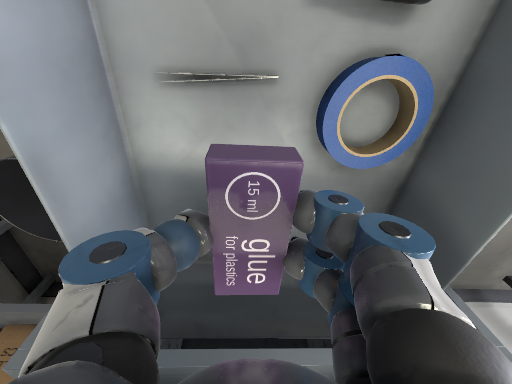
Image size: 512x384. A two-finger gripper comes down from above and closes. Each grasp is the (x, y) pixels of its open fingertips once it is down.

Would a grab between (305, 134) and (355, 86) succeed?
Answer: No

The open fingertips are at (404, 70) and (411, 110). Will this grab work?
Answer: No

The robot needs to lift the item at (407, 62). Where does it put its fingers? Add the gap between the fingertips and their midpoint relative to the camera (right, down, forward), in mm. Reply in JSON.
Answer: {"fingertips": [[381, 93], [409, 47]], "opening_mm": 43, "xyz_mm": [141, -122, 209]}

